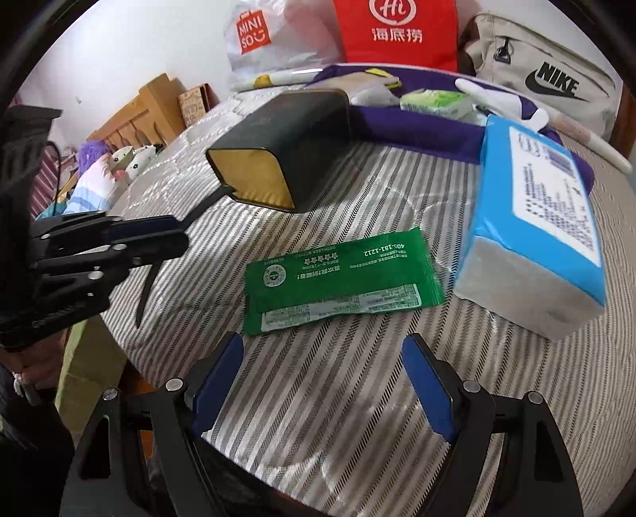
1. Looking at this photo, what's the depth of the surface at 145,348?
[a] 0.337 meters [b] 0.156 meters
[b]
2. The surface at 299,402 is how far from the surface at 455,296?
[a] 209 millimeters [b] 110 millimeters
[b]
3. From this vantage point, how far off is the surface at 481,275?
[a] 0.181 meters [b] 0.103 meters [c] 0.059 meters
[b]
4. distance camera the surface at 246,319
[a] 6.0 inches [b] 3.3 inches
[a]
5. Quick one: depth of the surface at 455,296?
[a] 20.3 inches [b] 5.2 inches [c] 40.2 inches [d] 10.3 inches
[b]
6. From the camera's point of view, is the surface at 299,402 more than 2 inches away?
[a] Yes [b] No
[a]
